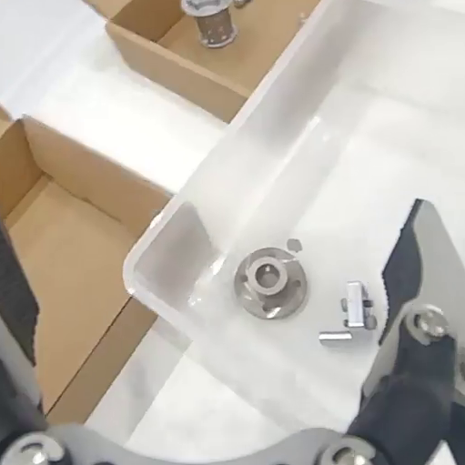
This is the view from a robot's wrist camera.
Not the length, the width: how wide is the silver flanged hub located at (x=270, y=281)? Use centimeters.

5.6

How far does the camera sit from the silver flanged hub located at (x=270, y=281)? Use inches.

13.5

